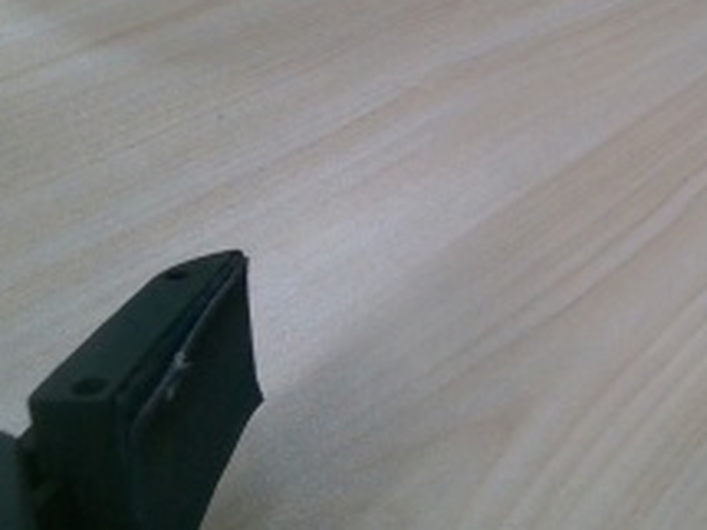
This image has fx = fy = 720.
Operator: How far back from the surface at <129, 347> is the surface at <586, 100> along the optical axis?
A) 8.0 inches
B) 4.5 inches
C) 14.4 inches
D) 25.8 inches
Robot: B)
Operator: From the camera, how far is the surface at <462, 344>?
A) 12.6 inches
B) 5.9 inches
Robot: B)
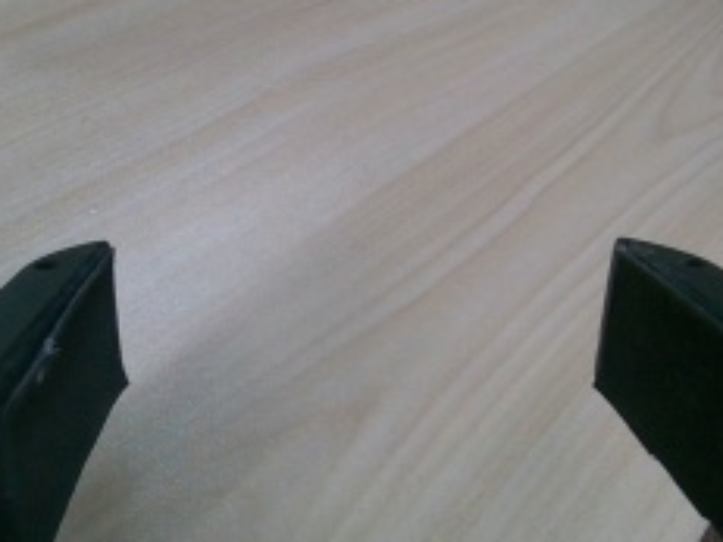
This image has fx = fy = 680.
Operator: From the camera, how far is the surface at <280, 490>?
A) 23.8 inches
B) 50.6 inches
C) 11.2 inches
D) 5.3 inches
Robot: D)
